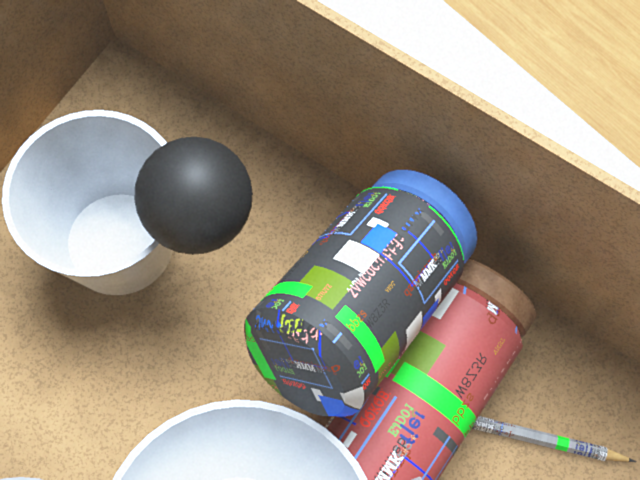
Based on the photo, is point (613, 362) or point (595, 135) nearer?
point (613, 362)

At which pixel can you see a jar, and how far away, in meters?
(361, 293), 0.457 meters

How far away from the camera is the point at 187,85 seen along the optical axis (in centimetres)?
63.8

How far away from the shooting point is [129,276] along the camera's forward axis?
54.1 centimetres

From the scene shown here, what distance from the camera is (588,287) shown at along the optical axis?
540 millimetres

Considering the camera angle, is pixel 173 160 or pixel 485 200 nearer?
pixel 173 160

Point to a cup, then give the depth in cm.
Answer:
[85,201], 60.2 cm

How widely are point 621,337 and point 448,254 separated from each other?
0.140 metres

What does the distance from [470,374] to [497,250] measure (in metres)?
0.087

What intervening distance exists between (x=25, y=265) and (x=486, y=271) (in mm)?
265

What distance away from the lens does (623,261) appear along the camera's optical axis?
0.491m

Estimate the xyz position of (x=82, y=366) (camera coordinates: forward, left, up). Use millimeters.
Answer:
(580, 133, -71)

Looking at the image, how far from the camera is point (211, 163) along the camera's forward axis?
1.564 ft

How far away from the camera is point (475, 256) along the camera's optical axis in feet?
1.961

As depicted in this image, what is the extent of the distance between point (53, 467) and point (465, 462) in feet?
0.737

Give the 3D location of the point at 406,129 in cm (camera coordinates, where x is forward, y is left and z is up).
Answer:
(51.1, -4.3, 5.5)

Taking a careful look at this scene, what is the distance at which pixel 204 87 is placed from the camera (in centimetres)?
63.0

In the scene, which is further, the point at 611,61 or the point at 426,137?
the point at 611,61

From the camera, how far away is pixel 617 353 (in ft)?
1.926
